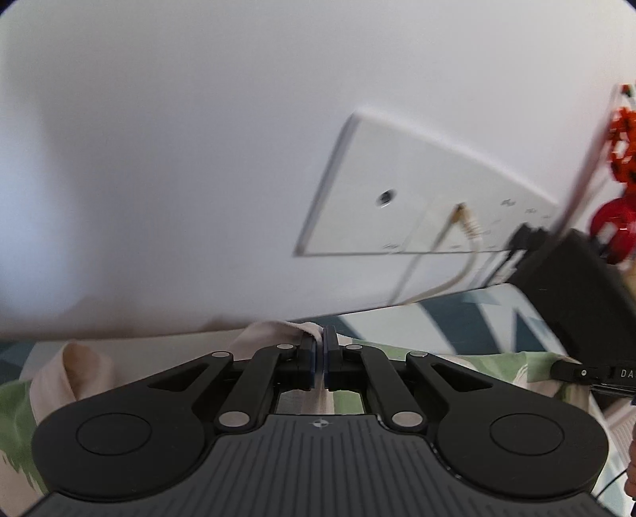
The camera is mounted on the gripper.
Farther one, the point at (516, 242) or the point at (361, 139)? point at (516, 242)
what's the real distance the point at (406, 225) to the point at (516, 242)
In mm, please. Leave out the unit. 214
Estimate the camera's range to the point at (406, 225). In mm, please. Leave out the unit. 207
